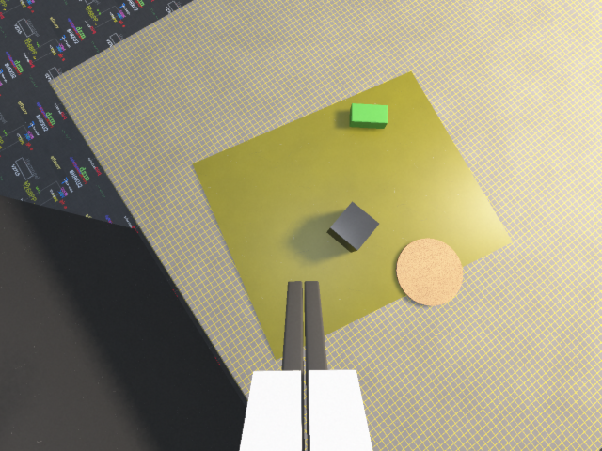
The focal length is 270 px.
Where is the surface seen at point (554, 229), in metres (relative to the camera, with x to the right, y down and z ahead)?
(0.376, 0.006, 0.397)

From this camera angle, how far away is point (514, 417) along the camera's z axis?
35.6 cm

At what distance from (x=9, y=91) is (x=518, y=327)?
5.947 ft

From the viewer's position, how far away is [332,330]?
1.210 feet

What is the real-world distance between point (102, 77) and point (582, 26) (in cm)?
80.2

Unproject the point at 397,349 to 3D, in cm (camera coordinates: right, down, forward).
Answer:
(13.2, 17.0, 36.8)

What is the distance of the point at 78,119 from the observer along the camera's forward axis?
41.6cm

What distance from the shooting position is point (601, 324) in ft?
1.24

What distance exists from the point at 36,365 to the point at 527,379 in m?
0.72

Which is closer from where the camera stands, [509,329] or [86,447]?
[509,329]

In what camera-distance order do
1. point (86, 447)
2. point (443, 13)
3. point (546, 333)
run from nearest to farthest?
point (546, 333), point (86, 447), point (443, 13)

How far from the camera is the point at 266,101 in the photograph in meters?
0.42

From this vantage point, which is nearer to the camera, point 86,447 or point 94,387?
point 86,447

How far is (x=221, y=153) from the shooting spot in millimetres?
408

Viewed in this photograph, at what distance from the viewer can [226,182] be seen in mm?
401

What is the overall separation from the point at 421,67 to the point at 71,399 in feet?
2.57

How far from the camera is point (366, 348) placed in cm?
36.7
